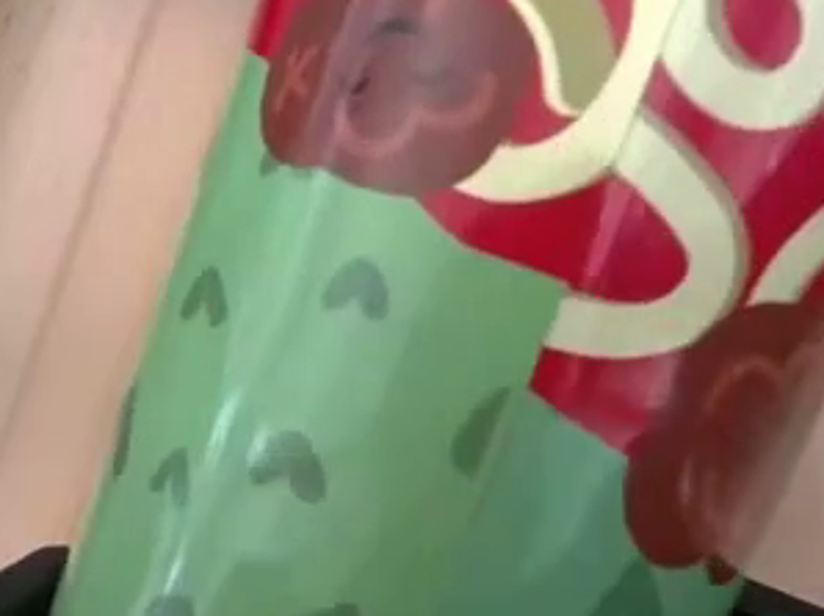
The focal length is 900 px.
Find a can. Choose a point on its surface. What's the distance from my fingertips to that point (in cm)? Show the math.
Where the fingertips would meet: pixel (370, 580), depth ≈ 10.9 cm
Can: pixel (582, 133), depth ≈ 6.2 cm
Ahead = object depth - fingertip depth = 6.2 - 10.9 = -4.7 cm
Right of the fingertips ≈ 1.0 cm
Down from the fingertips ≈ -3.9 cm
Distance = sqrt(ahead^2 + right^2 + down^2) = sqrt((-4.7)^2 + 1.0^2 + (-3.9)^2) = 6.2 cm
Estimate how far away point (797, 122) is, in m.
0.063
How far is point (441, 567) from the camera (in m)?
0.067
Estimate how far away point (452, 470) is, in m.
0.066
